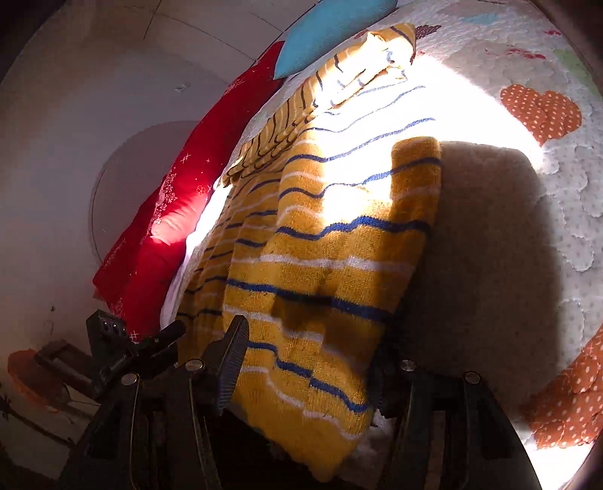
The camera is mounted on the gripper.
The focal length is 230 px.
1. Let me know whether the point at 412,250 is farther from the camera than 18 cm.
(A) Yes
(B) No
B
2. For my depth test, please say which of the point at 254,76 and the point at 292,176 is the farther object.
(A) the point at 254,76
(B) the point at 292,176
A
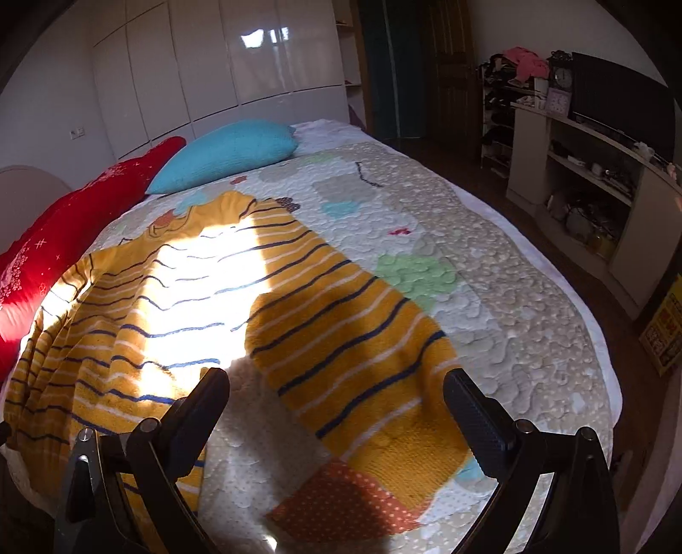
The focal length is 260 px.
3. Let me know whether the point at 472,277 is farther from the camera than 10 cm.
(A) Yes
(B) No
A
4. For my depth test, please say which of the point at 348,74 and the point at 535,213 is the farther object.
(A) the point at 348,74
(B) the point at 535,213
A
